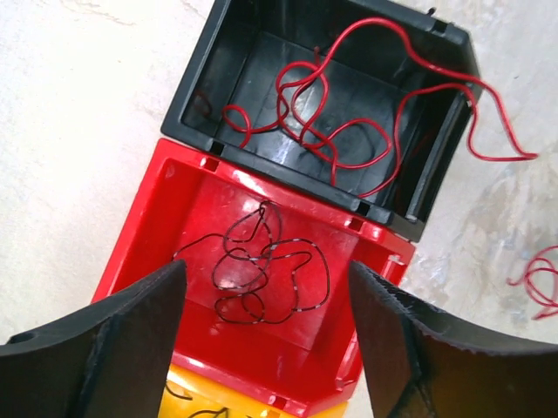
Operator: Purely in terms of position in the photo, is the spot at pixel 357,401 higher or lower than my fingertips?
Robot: The spot at pixel 357,401 is lower in the photo.
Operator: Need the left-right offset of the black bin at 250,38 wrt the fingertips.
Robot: My estimate is 1.5 centimeters left.
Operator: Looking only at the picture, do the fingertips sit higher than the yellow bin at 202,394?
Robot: Yes.
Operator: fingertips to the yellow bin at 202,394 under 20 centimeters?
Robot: Yes
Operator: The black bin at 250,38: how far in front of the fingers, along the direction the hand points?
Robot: It's 17.8 centimeters.
